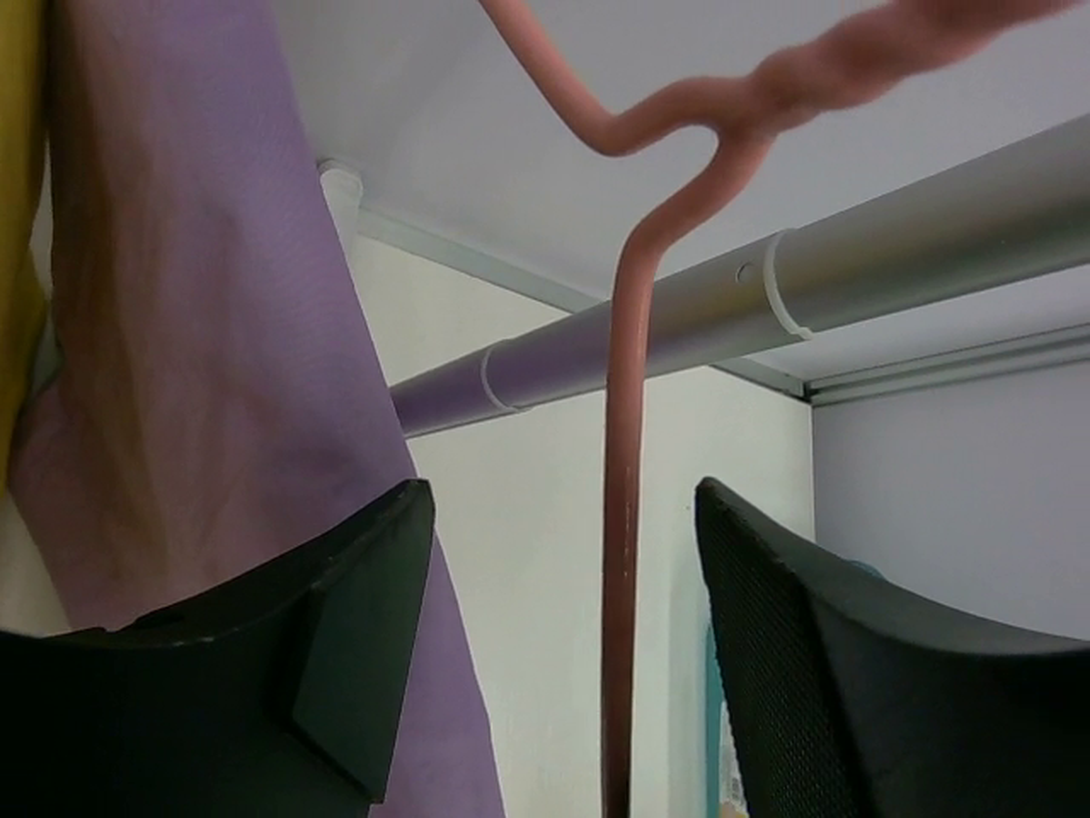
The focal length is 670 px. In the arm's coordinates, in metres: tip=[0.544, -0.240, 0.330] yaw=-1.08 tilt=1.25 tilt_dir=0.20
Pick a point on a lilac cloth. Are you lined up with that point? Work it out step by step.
Lilac cloth: at (217, 459)
Spot straight below the gripper: (216, 552)
Error right in the picture ~ -0.056 m
Error up in the picture ~ 0.013 m
Picture right, in the arm's axes = (cos(yaw), sin(yaw)) = (cos(-1.08), sin(-1.08)) = (0.471, -0.882)
Picture up, in the arm's axes = (-sin(yaw), cos(yaw)) = (0.882, 0.471)
Move = error right * picture right + error up * picture up = -0.056 * (0.471, -0.882) + 0.013 * (0.882, 0.471) = (-0.015, 0.056) m
New position = tip + move = (0.544, -0.240) + (-0.015, 0.056) = (0.529, -0.184) m
Length of the move = sqrt((-0.015)**2 + 0.056**2) = 0.058 m
Lined up (within 0.02 m)? 0.058 >= 0.02, so no
